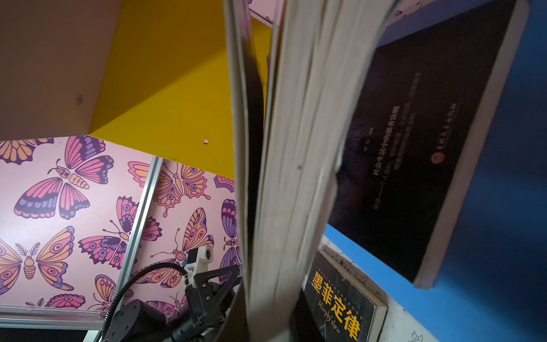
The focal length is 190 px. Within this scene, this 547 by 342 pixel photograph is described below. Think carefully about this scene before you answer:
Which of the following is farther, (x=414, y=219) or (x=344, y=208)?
(x=344, y=208)

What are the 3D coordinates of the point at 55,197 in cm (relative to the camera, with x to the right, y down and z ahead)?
(-62.0, 8.6, 55.8)

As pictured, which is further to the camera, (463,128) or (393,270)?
(393,270)

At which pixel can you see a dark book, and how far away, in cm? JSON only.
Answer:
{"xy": [414, 141], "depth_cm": 11.9}

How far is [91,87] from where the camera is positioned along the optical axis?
198mm

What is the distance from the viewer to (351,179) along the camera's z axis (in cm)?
15.6

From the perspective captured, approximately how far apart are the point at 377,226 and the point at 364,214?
1.2 centimetres

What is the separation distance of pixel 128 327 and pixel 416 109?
0.444 m

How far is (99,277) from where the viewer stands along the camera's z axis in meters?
0.629

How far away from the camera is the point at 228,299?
341 mm

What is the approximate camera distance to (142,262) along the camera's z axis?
65.9 cm

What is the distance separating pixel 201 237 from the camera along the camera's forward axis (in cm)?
69.8

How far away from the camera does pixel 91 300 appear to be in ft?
2.084

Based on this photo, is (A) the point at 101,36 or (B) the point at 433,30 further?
(A) the point at 101,36

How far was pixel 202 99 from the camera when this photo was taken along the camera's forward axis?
0.817 ft

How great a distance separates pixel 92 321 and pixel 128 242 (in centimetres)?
26.5

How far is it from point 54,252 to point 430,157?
3.000ft

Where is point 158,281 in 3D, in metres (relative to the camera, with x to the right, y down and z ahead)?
(-0.396, 0.389, 0.693)
